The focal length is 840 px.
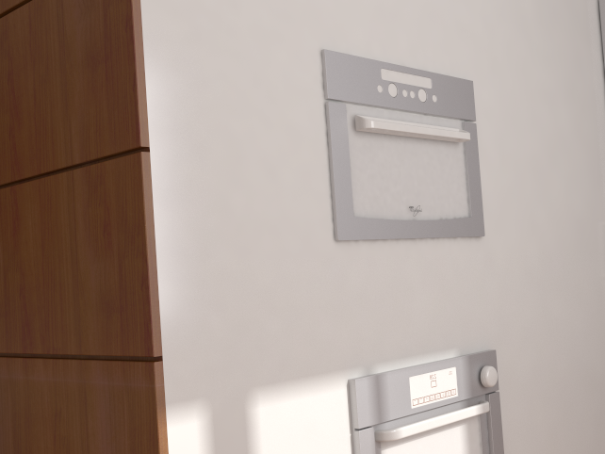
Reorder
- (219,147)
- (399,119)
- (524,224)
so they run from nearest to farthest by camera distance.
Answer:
1. (219,147)
2. (399,119)
3. (524,224)

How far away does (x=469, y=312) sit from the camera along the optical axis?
7.59 feet

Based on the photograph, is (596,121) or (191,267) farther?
(596,121)

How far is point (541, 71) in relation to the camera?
2.71 metres

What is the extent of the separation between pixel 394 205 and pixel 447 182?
0.80 ft

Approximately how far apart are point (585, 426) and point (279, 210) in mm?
1488

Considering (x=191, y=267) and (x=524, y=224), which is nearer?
(x=191, y=267)

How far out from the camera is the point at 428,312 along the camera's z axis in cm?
218

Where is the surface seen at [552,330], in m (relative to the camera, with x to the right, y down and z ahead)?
(0.80, 0.33, 2.62)

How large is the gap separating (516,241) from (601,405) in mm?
739

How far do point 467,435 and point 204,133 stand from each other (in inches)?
44.2

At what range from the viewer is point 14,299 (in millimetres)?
2002

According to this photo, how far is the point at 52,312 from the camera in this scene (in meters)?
1.87

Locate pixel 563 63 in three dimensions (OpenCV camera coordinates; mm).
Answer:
(894, -562, 2821)

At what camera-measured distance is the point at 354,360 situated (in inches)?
77.7

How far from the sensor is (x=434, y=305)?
2.21 metres

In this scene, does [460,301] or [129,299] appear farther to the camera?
[460,301]

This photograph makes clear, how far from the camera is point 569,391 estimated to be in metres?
2.66

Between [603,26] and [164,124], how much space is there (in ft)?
6.62

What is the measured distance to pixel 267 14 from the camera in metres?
1.88

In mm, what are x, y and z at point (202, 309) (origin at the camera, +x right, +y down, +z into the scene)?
(-199, 165, 1683)

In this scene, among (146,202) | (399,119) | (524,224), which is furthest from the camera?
(524,224)

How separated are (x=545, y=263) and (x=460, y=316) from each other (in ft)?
1.64
